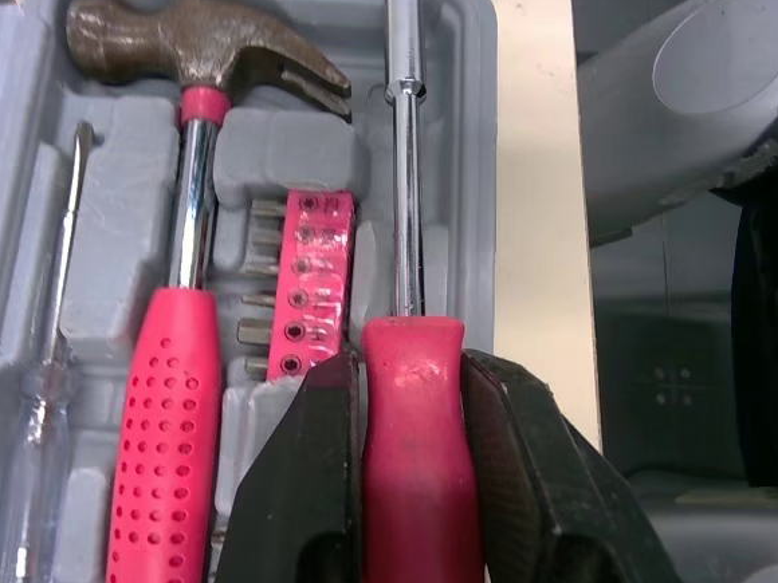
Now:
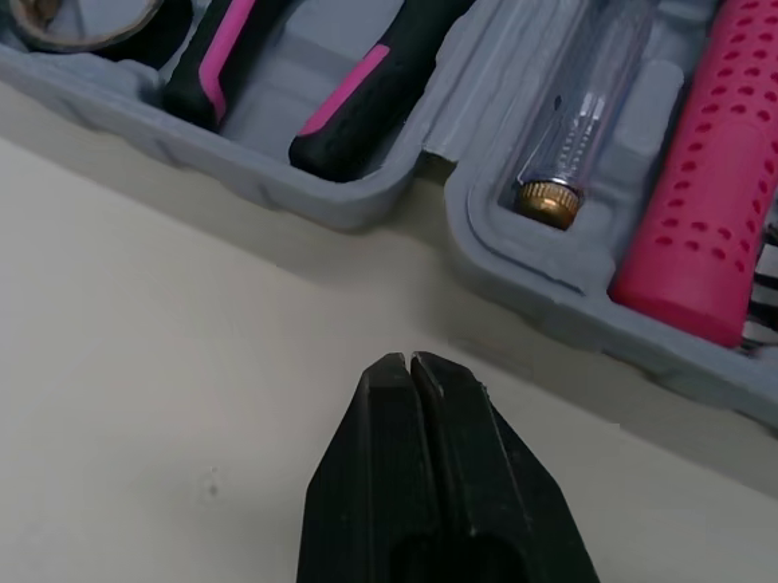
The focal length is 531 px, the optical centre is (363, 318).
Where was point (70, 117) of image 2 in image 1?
out of view
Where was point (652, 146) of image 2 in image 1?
[87, 574]
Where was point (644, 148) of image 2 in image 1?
[80, 579]
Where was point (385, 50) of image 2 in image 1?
out of view
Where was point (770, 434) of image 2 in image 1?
out of view
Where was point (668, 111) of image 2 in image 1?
[98, 527]
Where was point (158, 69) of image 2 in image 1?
out of view
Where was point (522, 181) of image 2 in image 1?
out of view
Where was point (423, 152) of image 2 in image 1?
out of view
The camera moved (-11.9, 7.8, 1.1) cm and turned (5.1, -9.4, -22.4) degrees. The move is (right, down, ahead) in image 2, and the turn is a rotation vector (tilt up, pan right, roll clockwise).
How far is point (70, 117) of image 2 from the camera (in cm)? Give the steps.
Same point in image 1: out of view, so can't triangulate
Depth ≈ 12.8 cm
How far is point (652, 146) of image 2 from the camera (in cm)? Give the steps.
Same point in image 1: (87, 574)
Lens distortion: small
Corrected for the turn = (87, 574) rotated by (-5.1, 9.4, 22.4) degrees = (101, 505)
Parallax in x = 101 − 652 = -551 px
Pixels from centre = 101 − 363 = -262 px
Depth = (focal length × move right − pixels from centre × move ahead) ÷ parallax = (531 × (-11.9) − (-262) × 1.1) ÷ (-551) = (-6318.9 − (-288.2)) ÷ (-551) = -6030.7 ÷ (-551) = 10.9 cm
